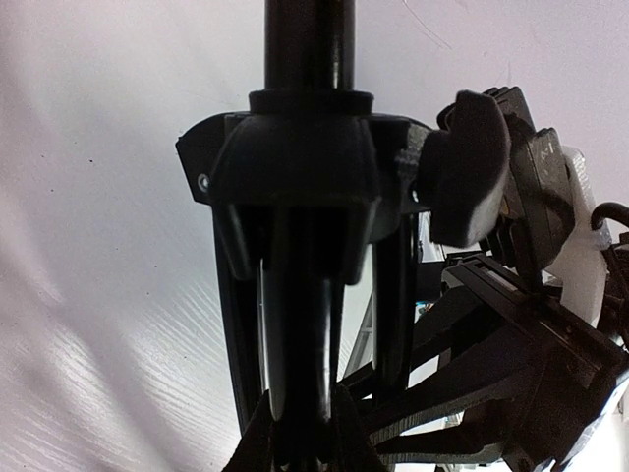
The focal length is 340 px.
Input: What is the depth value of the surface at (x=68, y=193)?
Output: 0.142 m.
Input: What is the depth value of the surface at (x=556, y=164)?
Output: 0.077 m.
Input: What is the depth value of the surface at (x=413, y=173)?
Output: 0.063 m.
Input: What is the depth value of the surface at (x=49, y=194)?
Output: 0.133 m.
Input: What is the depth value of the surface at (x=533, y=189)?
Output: 0.079 m.
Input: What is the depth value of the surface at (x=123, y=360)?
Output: 0.157 m.
